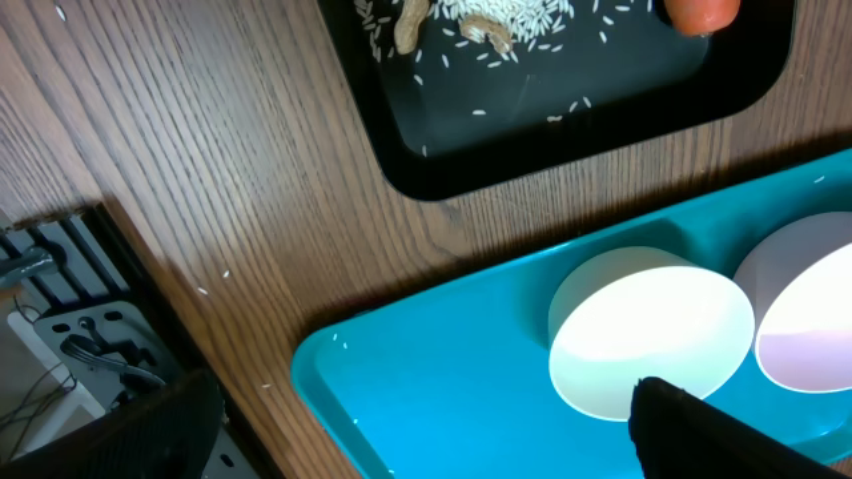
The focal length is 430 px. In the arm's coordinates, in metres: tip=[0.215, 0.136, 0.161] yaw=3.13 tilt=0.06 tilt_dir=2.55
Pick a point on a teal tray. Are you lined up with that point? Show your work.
Teal tray: at (421, 379)
Where the gripper would land: (412, 165)
Offset right in the image ~ 0.006 m
Offset up in the image ~ -0.173 m
Image right, in the arm's axes = (cos(yaw), sin(yaw)) = (cos(3.13), sin(3.13)) = (-1.000, 0.012)
Image up, in the arm's axes = (-sin(yaw), cos(yaw)) = (-0.012, -1.000)
Move = offset right * image right + offset up * image up = 0.006 * (-1.000, 0.012) + (-0.173) * (-0.012, -1.000) = (-0.004, 0.173) m
Target = tip + move = (0.215, 0.136) + (-0.004, 0.173) = (0.211, 0.309) m
Distance to move = sqrt((-0.004)**2 + 0.173**2) = 0.173 m
Lined up (within 0.02 m)? 0.173 >= 0.02, so no
